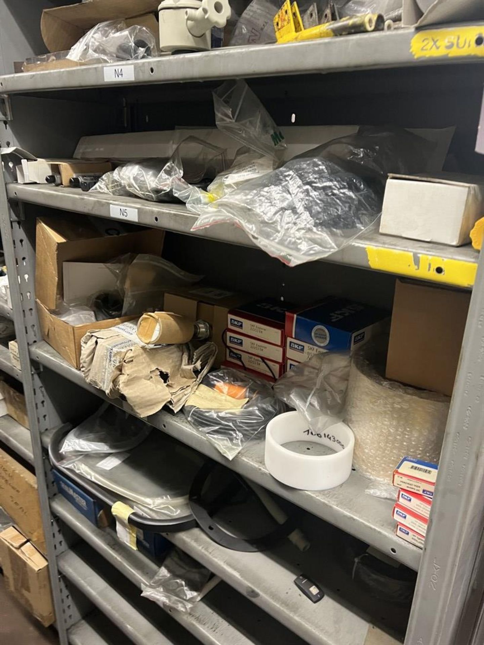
Between the clear plastic bag at (319, 195) and the plastic wrapped gasket at (235, 420), the lens is nearest to the clear plastic bag.
Comparing the brown cardboard box at (80, 249) and the bubble wrap roll, the more distant object is the brown cardboard box.
By my estimate, the blue and white skf box at (105, 516) is 60.8 inches from the camera.
Point (392, 423) sits 38.4 inches from the camera.
The skf bearing box at (335, 324) lies at roughly 44.6 inches from the camera.
